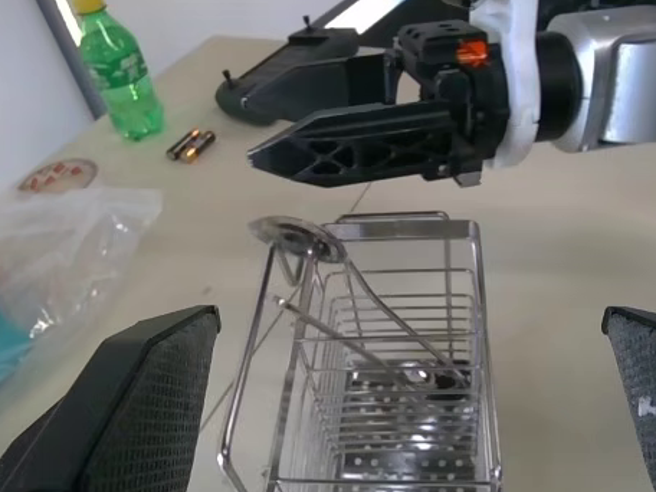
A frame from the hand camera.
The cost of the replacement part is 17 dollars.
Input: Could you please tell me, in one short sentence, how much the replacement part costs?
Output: The replacement part costs 17 dollars.
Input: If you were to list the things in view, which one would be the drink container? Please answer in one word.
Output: Bottle
Input: the depth at the point seen at <308, 239> (millimeters)?
Output: 238 mm
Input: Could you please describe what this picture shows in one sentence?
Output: A wire basket holding metal utensils stands on a pale table, with a robot arm reaching in above it and a green bottle, two batteries and a clear plastic bag nearby.
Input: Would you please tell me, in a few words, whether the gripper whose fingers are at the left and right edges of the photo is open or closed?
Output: It is open.
